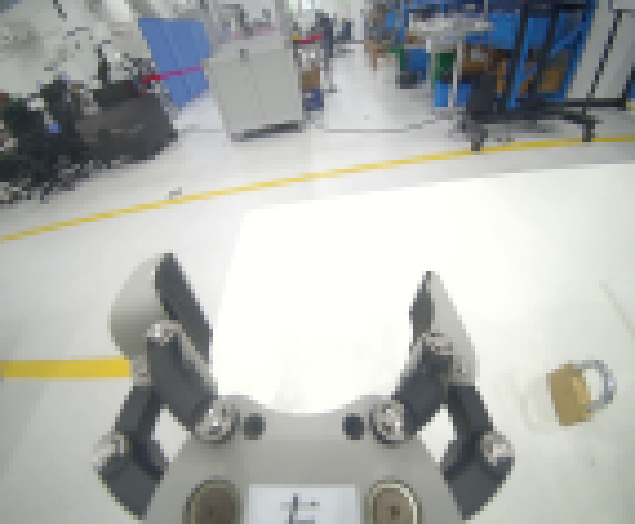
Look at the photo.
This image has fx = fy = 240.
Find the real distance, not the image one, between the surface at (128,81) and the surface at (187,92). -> Around 3.63 meters.
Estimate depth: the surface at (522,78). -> Roughly 1.90 meters.
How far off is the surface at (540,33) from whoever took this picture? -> The camera is 1.62 meters from the surface at (540,33).
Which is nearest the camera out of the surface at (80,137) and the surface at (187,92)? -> The surface at (80,137) is in front.
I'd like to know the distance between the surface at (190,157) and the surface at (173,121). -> They're about 2.45 meters apart.
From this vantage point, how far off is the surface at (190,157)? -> 2.87 meters, roughly.
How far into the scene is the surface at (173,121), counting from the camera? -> I'd estimate 4.47 meters.
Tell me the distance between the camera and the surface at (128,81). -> Estimated at 2.87 meters.
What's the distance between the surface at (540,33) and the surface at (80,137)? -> About 5.29 meters apart.
